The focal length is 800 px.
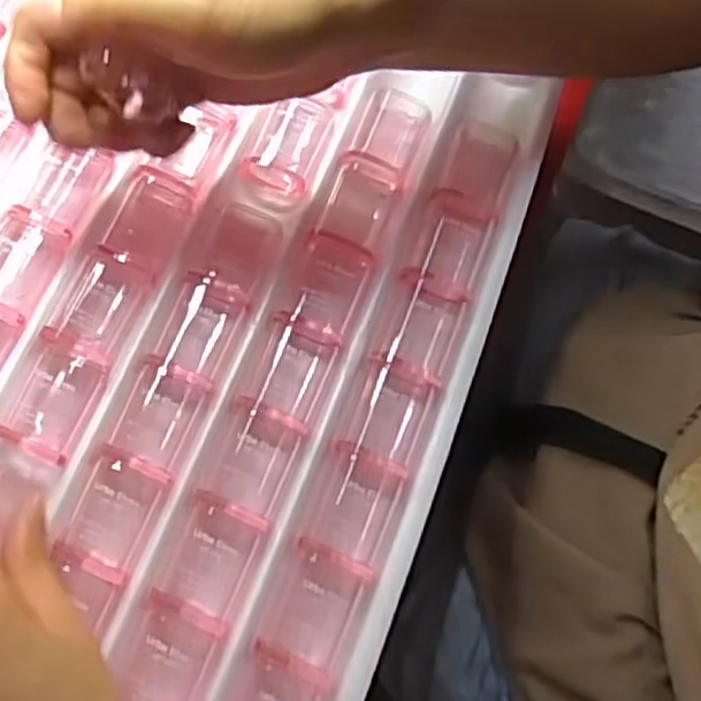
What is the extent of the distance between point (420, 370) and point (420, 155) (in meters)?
0.105

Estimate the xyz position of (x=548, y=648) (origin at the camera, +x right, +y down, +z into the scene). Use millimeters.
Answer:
(85, 133, 401)

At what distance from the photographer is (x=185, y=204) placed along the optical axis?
1.137 feet

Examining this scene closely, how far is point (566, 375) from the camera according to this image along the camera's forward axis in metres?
0.438

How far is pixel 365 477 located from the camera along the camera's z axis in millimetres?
323

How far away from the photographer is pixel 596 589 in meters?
0.380

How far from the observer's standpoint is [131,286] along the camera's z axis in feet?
1.106

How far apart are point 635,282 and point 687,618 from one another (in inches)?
9.00

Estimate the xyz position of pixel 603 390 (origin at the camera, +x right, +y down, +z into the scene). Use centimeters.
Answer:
(11.8, 1.7, 41.7)

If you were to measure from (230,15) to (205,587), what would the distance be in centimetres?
21.2

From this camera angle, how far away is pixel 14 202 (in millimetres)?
333

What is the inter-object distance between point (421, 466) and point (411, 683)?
0.673 feet

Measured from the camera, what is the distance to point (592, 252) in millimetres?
518

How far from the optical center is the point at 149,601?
0.302 meters

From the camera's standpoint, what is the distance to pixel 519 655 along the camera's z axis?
418 mm

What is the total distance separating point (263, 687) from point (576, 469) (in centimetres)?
18.0

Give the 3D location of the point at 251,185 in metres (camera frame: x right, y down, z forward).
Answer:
(-0.048, -0.078, 0.364)
